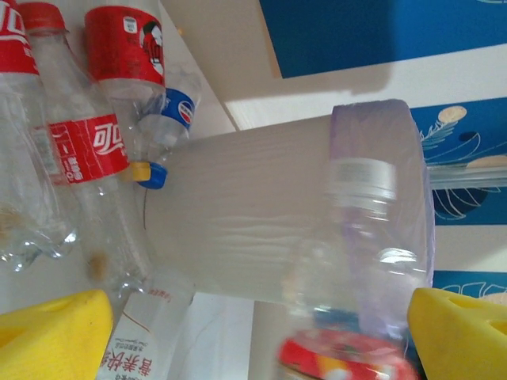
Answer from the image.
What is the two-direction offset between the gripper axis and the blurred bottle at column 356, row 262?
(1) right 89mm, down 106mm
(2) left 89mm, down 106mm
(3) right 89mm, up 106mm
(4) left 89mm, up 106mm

1

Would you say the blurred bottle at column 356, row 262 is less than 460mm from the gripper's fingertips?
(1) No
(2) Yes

2

